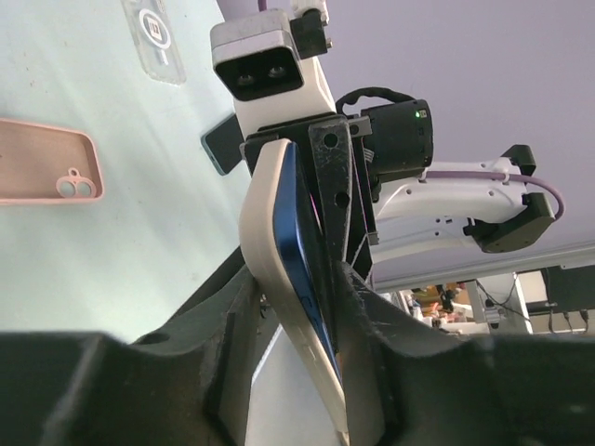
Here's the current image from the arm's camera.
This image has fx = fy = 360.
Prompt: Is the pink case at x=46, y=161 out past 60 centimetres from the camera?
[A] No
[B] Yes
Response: [A] No

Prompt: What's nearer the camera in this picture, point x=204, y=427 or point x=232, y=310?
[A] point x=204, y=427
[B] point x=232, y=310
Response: [A] point x=204, y=427

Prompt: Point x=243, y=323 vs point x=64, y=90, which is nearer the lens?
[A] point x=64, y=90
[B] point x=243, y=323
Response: [B] point x=243, y=323

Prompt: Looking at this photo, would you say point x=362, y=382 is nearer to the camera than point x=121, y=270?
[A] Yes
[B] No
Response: [A] Yes

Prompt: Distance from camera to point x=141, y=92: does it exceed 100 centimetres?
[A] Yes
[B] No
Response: [B] No

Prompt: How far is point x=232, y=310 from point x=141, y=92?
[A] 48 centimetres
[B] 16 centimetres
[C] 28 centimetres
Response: [A] 48 centimetres

